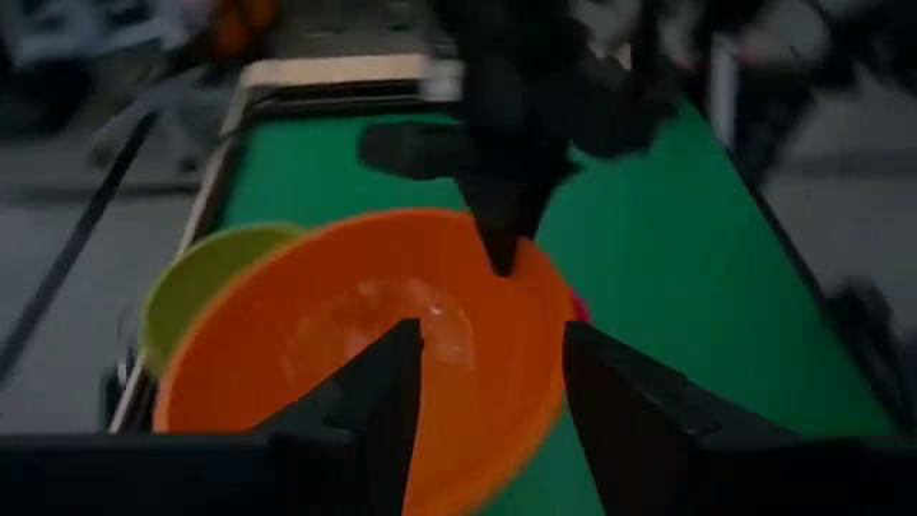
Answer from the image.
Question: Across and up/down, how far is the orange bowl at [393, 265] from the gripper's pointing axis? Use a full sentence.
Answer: Move the gripper 2.5 inches to the left and 2.8 inches down.

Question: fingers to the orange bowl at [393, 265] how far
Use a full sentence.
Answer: Measured at the fingertips, my distance to the orange bowl at [393, 265] is 10.3 inches.

